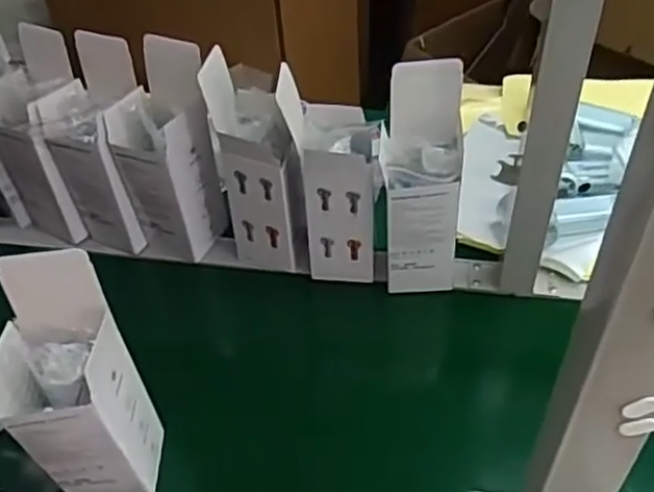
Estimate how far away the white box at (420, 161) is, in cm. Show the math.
Edges: (420, 61), (420, 292)
Actual size ≈ 23.8 cm
Apparent size = 292 - 61 = 231 px
Focal length ≈ 690 px
Distance from the camera = focal length * actual size / apparent size = 690 * 23.8 / 231 = 71.1 cm
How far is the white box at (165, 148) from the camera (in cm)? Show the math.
Edges: (148, 33), (187, 261)
Actual size ≈ 25.9 cm
Apparent size = sqrt((187 - 148)^2 + (261 - 33)^2) = 231 px
Distance from the camera = focal length * actual size / apparent size = 690 * 25.9 / 231 = 77.4 cm
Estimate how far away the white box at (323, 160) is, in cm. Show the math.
Edges: (285, 62), (328, 281)
Actual size ≈ 23.6 cm
Apparent size = sqrt((328 - 285)^2 + (281 - 62)^2) = 223 px
Distance from the camera = focal length * actual size / apparent size = 690 * 23.6 / 223 = 73.0 cm
